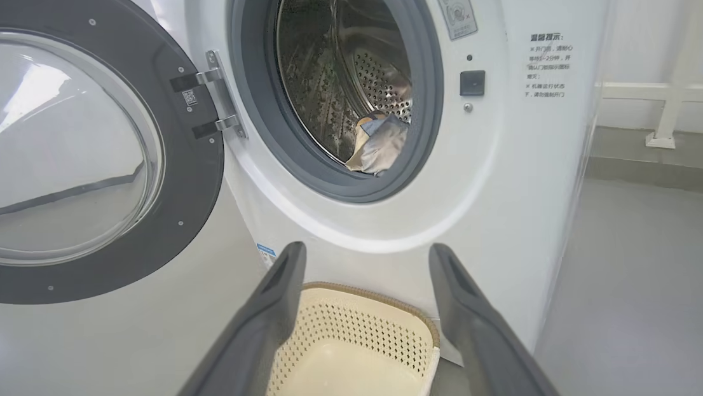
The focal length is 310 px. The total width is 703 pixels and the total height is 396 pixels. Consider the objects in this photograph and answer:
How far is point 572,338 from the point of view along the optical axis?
534 millimetres

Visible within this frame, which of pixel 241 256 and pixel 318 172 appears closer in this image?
pixel 318 172

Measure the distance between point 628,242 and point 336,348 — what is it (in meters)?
0.74

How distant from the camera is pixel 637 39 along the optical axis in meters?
0.91

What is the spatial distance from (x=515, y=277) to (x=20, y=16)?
66.4cm

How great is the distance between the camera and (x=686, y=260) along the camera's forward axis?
63.1cm

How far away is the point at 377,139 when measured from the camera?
1.680 ft

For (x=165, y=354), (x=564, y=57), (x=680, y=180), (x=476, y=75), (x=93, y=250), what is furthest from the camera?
(x=680, y=180)

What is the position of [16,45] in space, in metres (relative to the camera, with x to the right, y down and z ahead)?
(-0.390, -0.178, 0.361)

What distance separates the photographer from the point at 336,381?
0.55 meters

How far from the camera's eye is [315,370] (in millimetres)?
575

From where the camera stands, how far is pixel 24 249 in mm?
426

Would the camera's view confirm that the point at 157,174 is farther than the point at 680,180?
No

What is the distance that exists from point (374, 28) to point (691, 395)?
87.8 cm

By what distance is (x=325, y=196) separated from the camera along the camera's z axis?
52.5 cm

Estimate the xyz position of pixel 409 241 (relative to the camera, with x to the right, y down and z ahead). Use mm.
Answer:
(82, 63, 440)

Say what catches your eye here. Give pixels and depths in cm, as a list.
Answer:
- white rail (683, 92): 86.0 cm
- white wall (683, 36): 81.7 cm

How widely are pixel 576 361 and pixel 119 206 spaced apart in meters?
0.79
